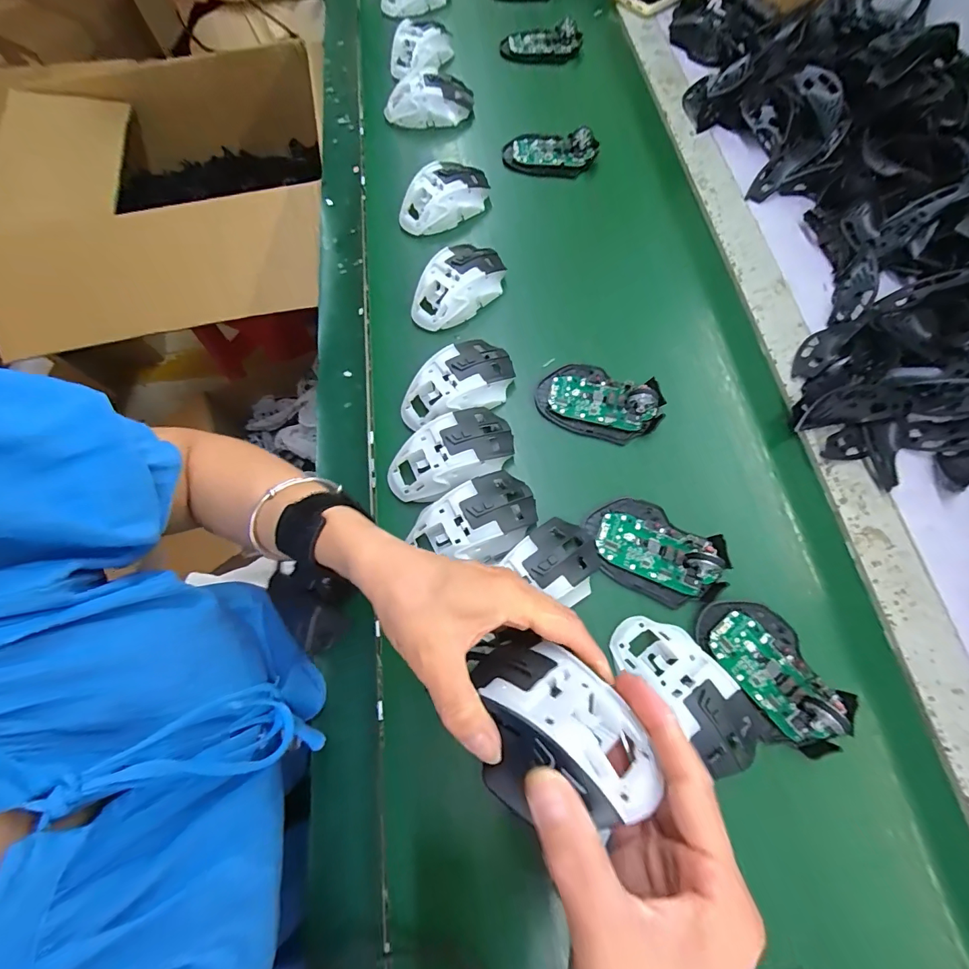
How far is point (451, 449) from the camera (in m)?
0.362
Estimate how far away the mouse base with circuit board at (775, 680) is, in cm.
32.1
